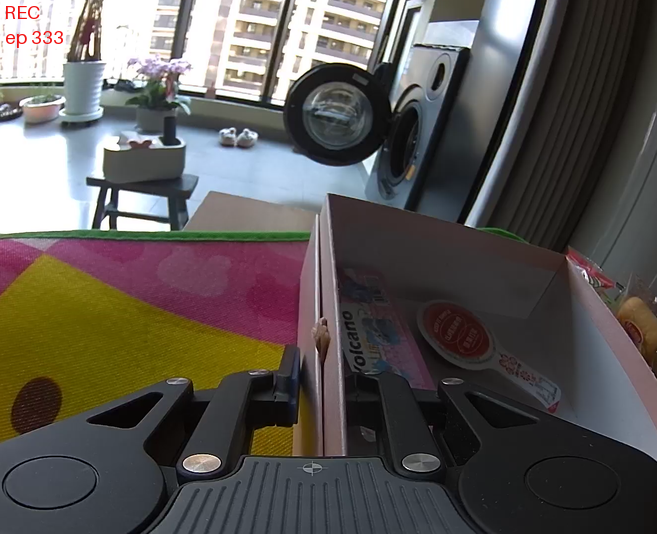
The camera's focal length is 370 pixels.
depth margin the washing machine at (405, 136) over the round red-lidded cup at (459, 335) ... 126 cm.
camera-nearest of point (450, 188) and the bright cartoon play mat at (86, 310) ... The bright cartoon play mat at (86, 310).
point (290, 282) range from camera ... 24 cm.
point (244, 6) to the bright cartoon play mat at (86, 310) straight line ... 252 cm.
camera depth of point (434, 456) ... 6 cm.
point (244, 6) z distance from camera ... 196 cm.
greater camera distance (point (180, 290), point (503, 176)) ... Point (503, 176).
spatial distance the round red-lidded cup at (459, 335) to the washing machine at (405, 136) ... 141 cm.
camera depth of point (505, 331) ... 25 cm.
